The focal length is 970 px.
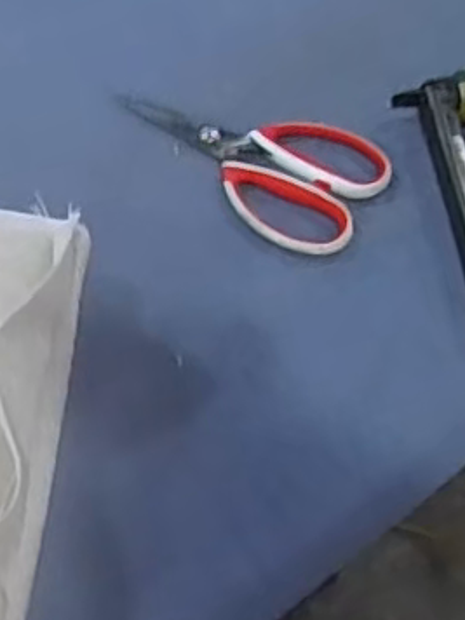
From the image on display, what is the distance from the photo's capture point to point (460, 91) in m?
0.628

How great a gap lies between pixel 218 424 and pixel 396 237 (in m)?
0.169

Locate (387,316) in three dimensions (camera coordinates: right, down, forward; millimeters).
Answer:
(90, 3, 569)

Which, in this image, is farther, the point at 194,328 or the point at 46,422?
the point at 194,328

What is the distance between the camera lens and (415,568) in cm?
122.4

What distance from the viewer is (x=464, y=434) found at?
547mm

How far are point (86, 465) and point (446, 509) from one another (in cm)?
85.2

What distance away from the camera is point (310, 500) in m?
0.517

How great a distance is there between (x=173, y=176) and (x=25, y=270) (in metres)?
0.151

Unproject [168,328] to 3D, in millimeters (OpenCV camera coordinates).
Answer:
(-37, 10, 558)

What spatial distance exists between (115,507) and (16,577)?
0.064 metres

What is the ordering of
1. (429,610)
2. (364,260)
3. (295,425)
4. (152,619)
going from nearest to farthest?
(152,619), (295,425), (364,260), (429,610)

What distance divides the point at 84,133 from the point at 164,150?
0.184 ft

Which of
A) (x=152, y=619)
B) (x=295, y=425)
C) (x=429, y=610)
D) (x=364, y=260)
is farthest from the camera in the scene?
(x=429, y=610)

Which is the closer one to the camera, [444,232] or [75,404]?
[75,404]

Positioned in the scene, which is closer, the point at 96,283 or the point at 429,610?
the point at 96,283

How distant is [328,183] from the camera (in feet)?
2.008

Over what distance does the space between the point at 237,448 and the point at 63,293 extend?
0.125 metres

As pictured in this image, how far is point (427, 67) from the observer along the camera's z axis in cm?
69.2

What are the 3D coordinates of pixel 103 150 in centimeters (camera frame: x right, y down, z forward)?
(-8.4, -10.4, 62.5)

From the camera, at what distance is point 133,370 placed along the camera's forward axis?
1.771 feet

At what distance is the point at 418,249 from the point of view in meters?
0.601

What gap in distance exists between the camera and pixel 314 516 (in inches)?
20.23
